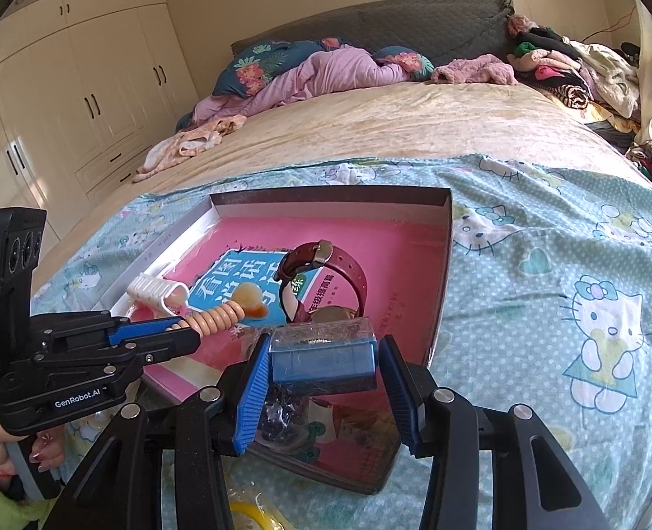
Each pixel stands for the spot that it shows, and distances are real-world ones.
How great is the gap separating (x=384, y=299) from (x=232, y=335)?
0.12 meters

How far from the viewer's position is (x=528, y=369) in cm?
11.8

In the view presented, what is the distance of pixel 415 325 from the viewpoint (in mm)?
167

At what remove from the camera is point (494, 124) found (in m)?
0.47

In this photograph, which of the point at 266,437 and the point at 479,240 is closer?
the point at 266,437

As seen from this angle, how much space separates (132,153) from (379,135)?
7.674 feet

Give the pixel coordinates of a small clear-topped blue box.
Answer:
(324, 360)

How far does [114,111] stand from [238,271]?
2.49 m

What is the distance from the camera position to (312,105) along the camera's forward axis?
102.9cm

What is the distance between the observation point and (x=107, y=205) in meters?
0.82

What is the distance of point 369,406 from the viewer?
0.14 metres

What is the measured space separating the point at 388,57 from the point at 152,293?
148.3cm

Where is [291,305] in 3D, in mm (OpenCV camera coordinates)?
(-21, 24, 162)

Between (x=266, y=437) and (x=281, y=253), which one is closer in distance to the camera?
(x=266, y=437)

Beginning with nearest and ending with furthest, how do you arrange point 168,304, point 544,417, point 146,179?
point 544,417 → point 168,304 → point 146,179

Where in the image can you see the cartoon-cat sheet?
(577, 314)

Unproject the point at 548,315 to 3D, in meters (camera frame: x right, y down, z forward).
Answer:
(0.146, 0.032, 0.136)

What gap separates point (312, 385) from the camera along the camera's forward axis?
3.99 inches

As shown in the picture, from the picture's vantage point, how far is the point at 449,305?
17.4 centimetres
